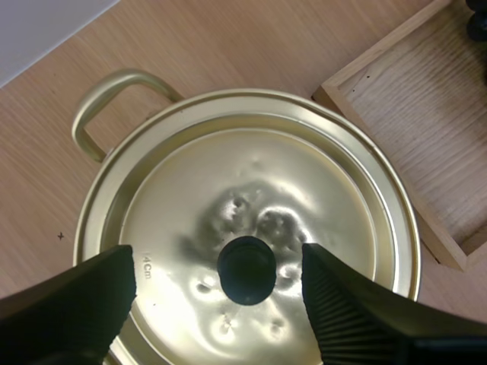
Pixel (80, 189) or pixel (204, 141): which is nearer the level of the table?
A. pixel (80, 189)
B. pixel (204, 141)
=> A
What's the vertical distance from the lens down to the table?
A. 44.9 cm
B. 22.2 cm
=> B
